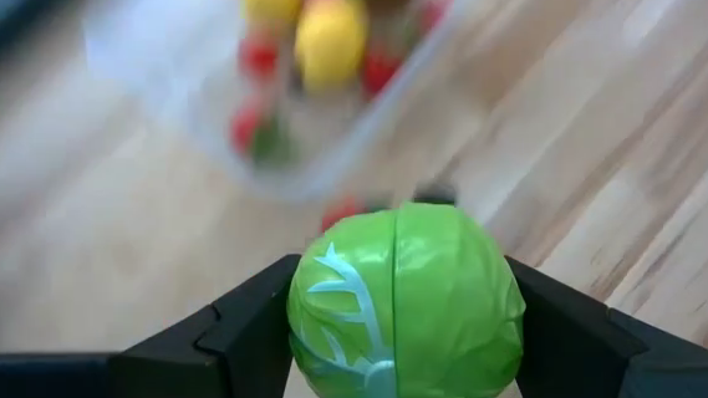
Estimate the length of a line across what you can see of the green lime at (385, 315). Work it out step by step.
True size ≈ 4.8 cm
Edges: (289, 321), (524, 307)
Size in pixels = √((524 − 289)² + (321 − 307)²) = 235 px
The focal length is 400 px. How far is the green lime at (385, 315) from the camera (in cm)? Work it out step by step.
Depth = focal length × true size / size in pixels = 400 × 4.8 / 235 = 8.2 cm
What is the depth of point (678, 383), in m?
0.050
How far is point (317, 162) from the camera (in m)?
0.261
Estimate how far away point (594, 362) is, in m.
0.065
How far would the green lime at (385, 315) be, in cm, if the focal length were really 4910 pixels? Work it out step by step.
Depth = focal length × true size / size in pixels = 4910 × 4.8 / 235 = 100.3 cm
